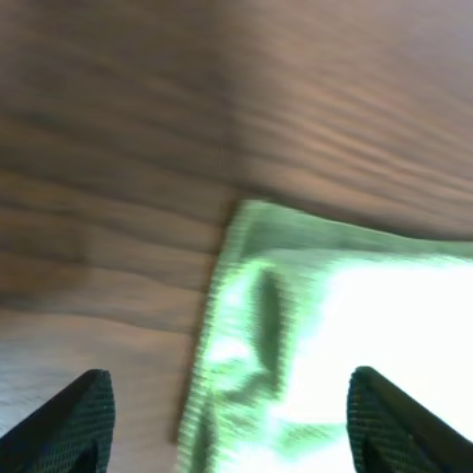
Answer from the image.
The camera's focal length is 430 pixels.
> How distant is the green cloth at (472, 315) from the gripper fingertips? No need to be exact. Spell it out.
One hundred ninety-three millimetres.
